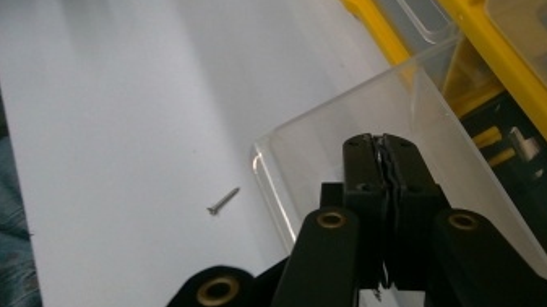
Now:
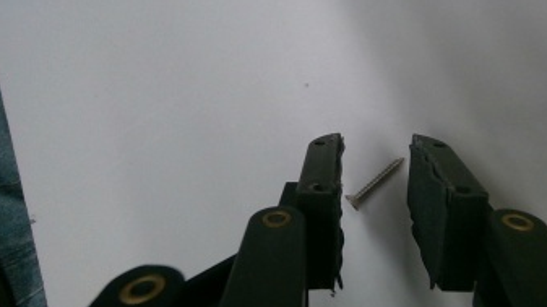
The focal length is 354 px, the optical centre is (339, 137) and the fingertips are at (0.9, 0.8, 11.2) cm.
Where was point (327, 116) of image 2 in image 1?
[204, 168]
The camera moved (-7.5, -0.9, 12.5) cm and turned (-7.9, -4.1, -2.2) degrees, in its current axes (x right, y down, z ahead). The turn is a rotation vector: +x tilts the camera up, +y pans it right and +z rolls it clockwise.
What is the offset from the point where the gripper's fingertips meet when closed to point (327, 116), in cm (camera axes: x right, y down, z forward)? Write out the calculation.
Same point in image 1: (204, 168)
Lens distortion: small
With the camera's turn undone = (204, 168) rotated by (7.9, 4.1, 2.2) degrees = (232, 114)
Disparity in x = 232 - 327 = -95 px
Pixels from centre = 232 - 339 = -107 px
Depth = (focal length * move right - pixels from centre * move ahead) / disparity = (354 * (-7.5) - (-107) * 12.5) / (-95) = (-2655 - (-1337.5)) / (-95) = -1317.5 / (-95) = 13.9 cm
Right of the camera = (x - centre x) * depth / focal length = (327 - 339) * 13.9 / 354 = -0.5 cm
Down from the camera = (y - centre y) * depth / focal length = (116 - 137) * 13.9 / 354 = -0.8 cm
From the fingertips = (right, down, depth) - fingertips = (-0.5, -0.8, 13.9) - (0.9, 0.8, 11.2) = (-1.4, -1.6, 2.7) cm
Between the fingers? no
